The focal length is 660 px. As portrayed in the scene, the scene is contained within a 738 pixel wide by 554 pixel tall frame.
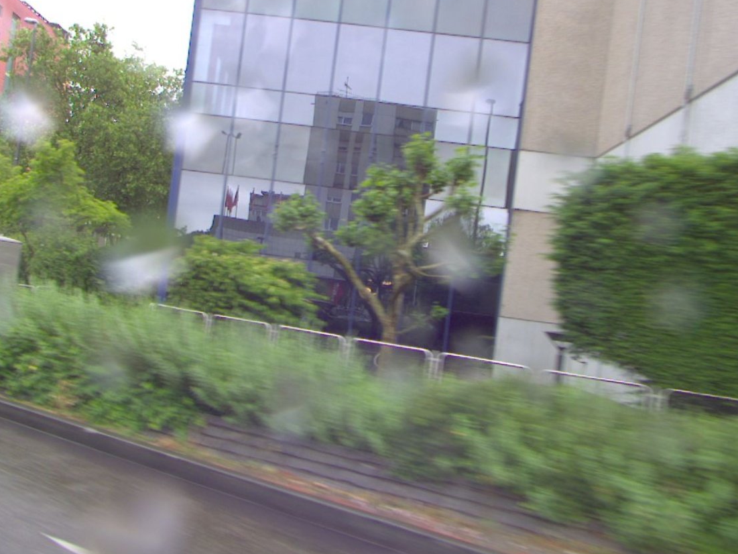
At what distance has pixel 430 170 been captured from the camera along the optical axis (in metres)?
14.3

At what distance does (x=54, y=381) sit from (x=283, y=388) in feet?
8.61

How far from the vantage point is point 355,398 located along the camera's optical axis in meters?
5.99

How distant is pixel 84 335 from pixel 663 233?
7.20 metres

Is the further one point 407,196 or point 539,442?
point 407,196

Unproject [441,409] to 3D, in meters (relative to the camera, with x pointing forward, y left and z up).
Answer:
(5.36, -0.57, -1.03)

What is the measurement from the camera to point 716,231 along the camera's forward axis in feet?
27.8

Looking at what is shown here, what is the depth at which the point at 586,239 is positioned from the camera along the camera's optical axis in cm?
925

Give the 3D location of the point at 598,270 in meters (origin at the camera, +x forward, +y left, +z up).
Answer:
(9.23, -3.05, 0.07)

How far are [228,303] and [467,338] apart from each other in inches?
347

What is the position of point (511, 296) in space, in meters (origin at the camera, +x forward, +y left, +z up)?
(19.42, -4.04, -0.54)

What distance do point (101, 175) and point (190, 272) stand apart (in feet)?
83.4

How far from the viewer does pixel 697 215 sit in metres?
8.56

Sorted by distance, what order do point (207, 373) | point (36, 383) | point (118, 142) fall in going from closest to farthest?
point (207, 373) < point (36, 383) < point (118, 142)

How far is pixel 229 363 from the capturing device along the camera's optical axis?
20.1ft

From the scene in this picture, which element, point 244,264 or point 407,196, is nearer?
point 244,264

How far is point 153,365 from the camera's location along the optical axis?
641 centimetres

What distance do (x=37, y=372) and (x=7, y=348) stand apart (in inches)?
24.1

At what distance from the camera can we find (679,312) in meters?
8.65

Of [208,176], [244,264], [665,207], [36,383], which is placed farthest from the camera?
[208,176]

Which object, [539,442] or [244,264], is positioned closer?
[539,442]

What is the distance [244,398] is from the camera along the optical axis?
6025 mm

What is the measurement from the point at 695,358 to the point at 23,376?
798 cm
